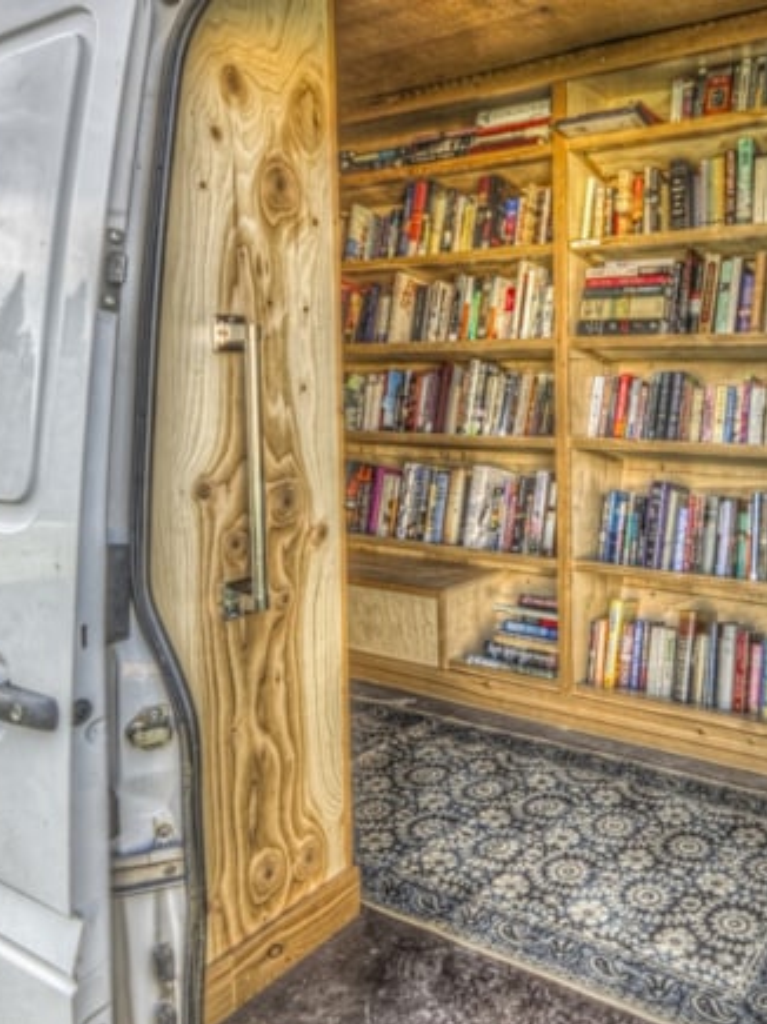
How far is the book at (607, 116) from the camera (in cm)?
289.7
